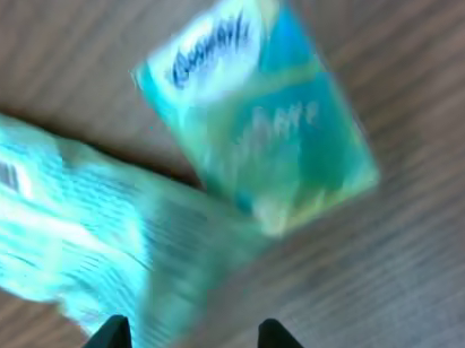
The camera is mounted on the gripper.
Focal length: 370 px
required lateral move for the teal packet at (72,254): Left
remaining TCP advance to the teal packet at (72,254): 70 mm
